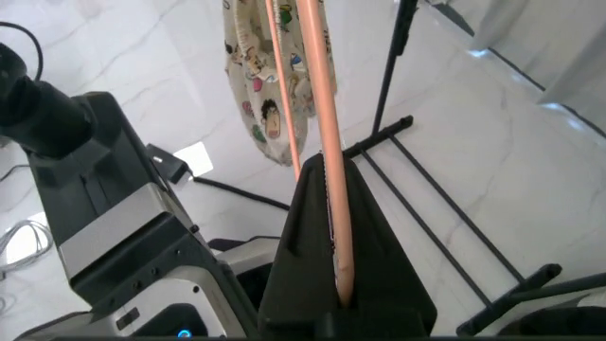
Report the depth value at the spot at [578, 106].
125 centimetres
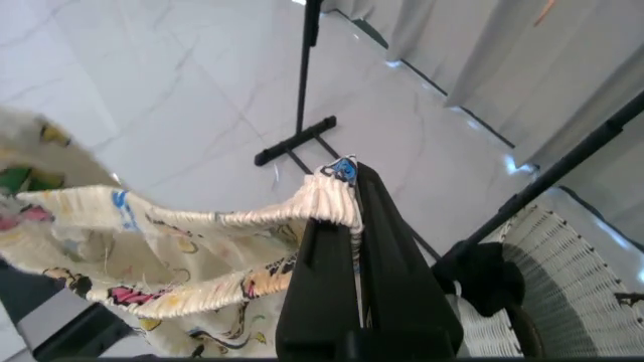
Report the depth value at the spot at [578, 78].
114 centimetres
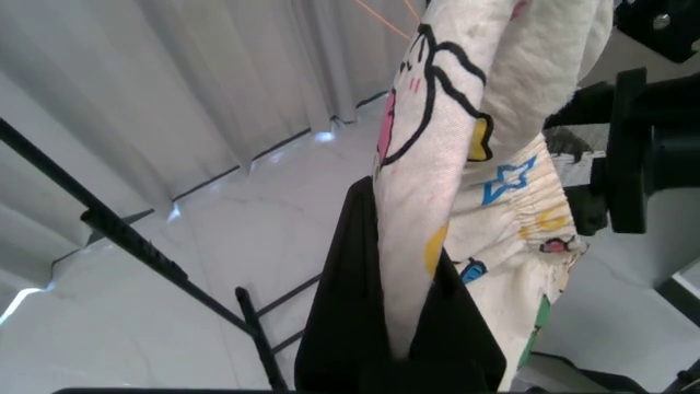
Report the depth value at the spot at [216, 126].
141 centimetres
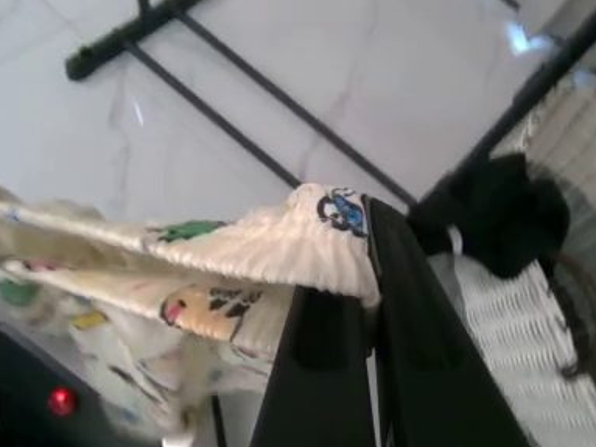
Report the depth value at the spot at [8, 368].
58 centimetres
